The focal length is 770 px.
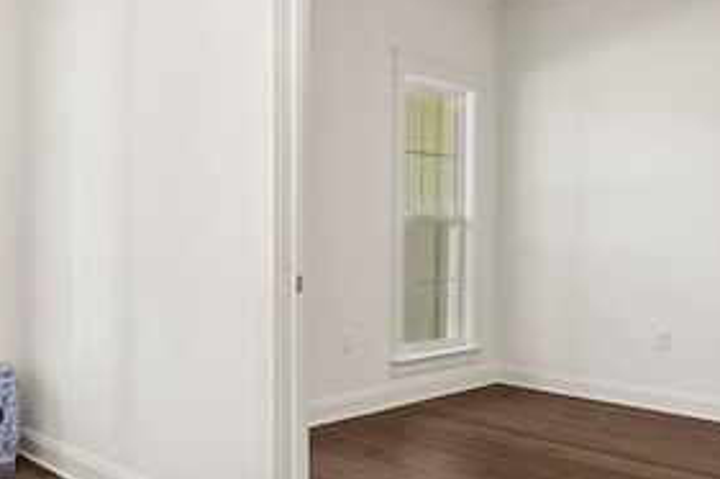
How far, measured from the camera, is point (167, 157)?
9.32 feet

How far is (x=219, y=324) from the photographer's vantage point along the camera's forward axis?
2664 millimetres

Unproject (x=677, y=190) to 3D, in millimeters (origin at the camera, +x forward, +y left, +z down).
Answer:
(5240, -1908, -314)

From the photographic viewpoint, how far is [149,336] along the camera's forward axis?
2.94 metres

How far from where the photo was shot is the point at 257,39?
2.50m

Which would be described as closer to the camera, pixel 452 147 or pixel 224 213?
pixel 224 213

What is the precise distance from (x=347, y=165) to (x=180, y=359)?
2.14m

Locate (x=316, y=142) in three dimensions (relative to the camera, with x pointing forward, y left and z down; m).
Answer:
(4.48, 0.27, -0.57)

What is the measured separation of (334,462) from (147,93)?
2.00m

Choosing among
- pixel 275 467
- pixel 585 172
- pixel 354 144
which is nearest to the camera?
pixel 275 467

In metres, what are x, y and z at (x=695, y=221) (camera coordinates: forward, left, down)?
(5.19, -1.99, -0.12)

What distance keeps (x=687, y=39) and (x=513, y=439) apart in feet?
8.85

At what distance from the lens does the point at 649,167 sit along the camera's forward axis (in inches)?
210

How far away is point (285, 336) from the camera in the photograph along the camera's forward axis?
249 centimetres

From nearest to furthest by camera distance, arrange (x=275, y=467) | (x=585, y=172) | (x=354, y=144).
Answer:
(x=275, y=467), (x=354, y=144), (x=585, y=172)

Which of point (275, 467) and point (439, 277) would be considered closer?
point (275, 467)

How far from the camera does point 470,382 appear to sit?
572 cm

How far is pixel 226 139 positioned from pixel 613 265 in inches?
141

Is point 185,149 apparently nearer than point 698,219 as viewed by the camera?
Yes

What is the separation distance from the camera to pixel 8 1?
11.5 feet

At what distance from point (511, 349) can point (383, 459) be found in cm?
227

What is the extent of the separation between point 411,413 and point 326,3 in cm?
251

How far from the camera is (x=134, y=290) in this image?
3.00 meters
